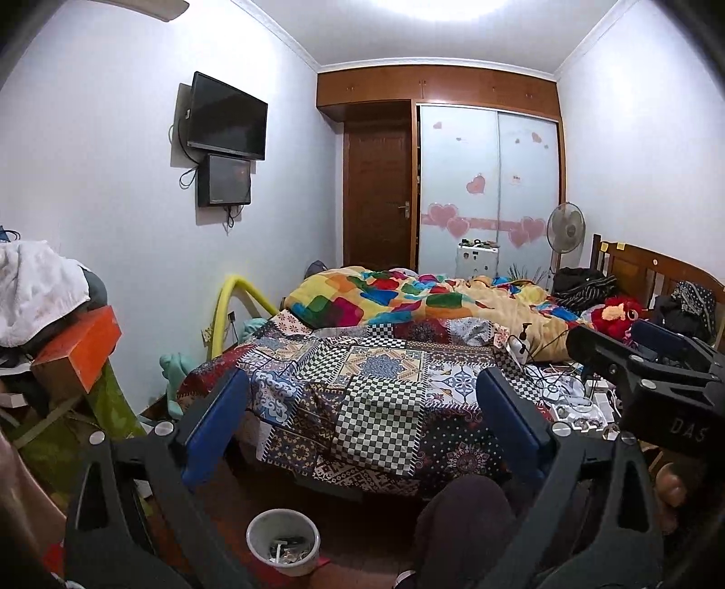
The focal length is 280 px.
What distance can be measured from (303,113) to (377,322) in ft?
7.159

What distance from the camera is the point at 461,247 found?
216.8cm

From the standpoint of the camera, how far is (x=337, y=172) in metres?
3.126

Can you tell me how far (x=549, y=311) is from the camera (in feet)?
3.551

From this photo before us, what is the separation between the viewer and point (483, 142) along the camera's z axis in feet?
7.060

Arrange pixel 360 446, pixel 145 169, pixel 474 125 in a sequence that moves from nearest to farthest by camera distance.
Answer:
pixel 360 446 < pixel 145 169 < pixel 474 125

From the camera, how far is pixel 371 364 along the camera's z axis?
773 millimetres

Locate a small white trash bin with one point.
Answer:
(283, 541)

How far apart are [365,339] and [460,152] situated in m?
2.139

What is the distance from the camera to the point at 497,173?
7.242 feet

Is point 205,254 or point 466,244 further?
point 466,244

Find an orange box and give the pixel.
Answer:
(79,346)

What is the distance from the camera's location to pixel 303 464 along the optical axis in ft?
1.842

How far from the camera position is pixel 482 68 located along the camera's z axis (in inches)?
73.63

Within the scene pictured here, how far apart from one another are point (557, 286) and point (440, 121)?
5.871 feet

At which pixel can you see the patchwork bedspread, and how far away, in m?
(375, 385), 0.674 m

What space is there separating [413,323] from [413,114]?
7.096ft

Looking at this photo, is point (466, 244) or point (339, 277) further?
point (466, 244)

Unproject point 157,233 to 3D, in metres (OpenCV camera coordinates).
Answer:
(-0.941, -0.269, 1.001)

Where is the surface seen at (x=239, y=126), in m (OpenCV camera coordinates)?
(-0.720, -0.963, 1.297)
